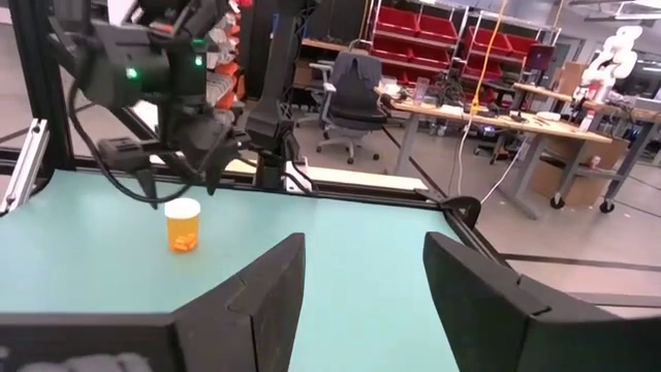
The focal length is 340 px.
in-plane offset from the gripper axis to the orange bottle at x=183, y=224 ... Left: 21.2 cm; down: 14.9 cm.
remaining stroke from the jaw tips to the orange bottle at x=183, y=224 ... 30.8 cm.
